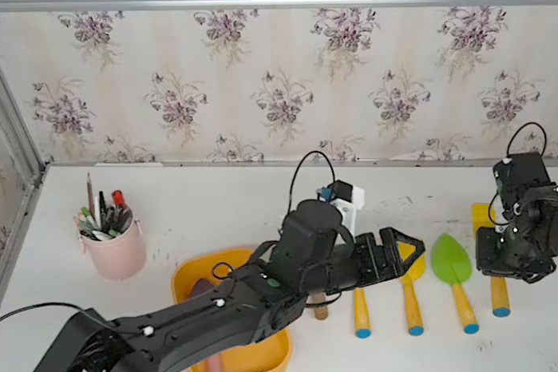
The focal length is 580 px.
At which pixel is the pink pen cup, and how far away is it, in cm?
(108, 233), 95.6 cm
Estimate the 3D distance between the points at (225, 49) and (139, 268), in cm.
43.2
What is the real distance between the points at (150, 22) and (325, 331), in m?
0.620
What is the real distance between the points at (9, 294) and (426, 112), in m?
0.866
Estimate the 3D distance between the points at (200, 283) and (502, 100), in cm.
70.0
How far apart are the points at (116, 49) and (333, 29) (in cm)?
39.6
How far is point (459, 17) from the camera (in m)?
1.036
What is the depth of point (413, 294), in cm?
101.6
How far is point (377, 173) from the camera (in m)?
1.260
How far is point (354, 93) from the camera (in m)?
1.153
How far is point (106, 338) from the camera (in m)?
0.510
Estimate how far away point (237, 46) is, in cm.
107.1
